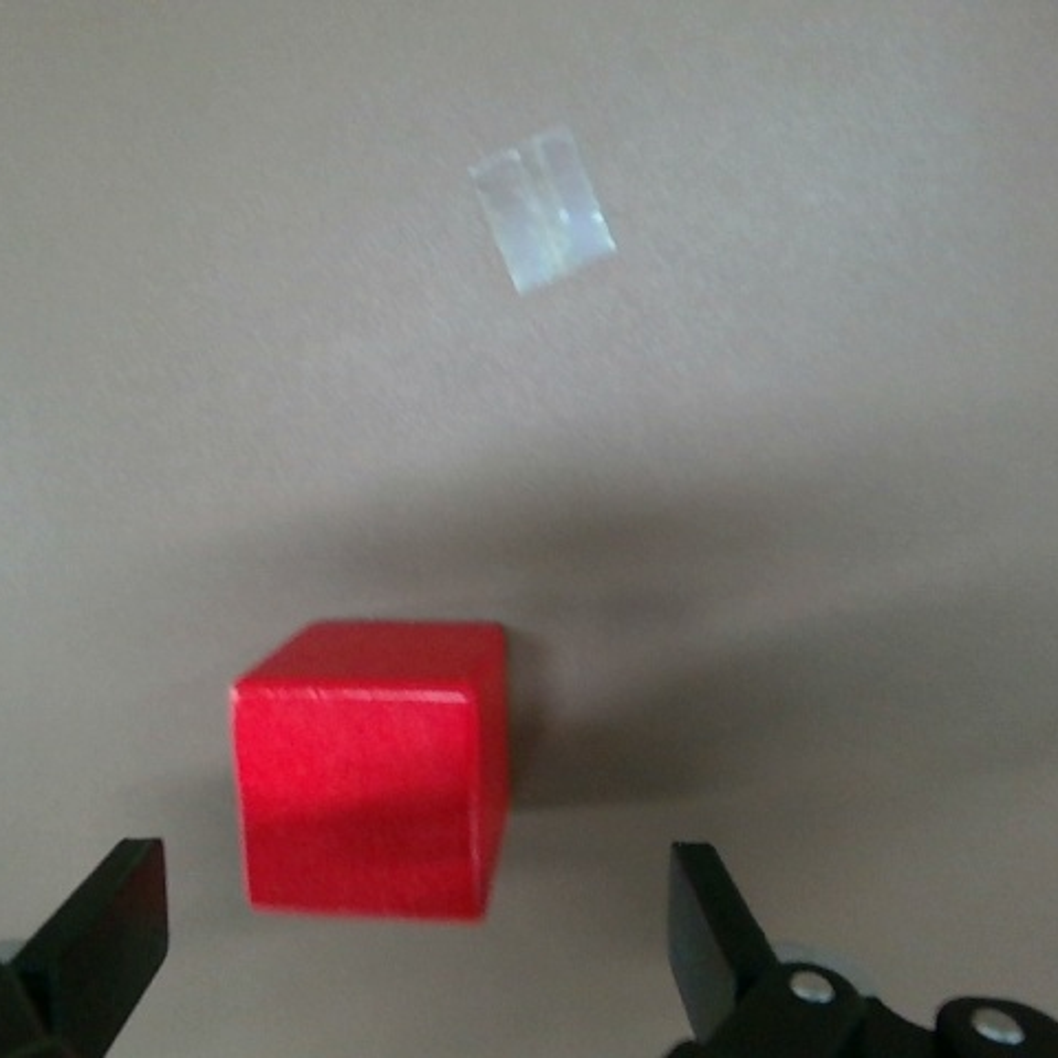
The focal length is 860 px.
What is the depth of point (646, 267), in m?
0.184
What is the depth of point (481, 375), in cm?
19.2
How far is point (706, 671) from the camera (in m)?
0.199
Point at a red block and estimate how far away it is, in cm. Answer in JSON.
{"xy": [371, 721], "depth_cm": 15.4}
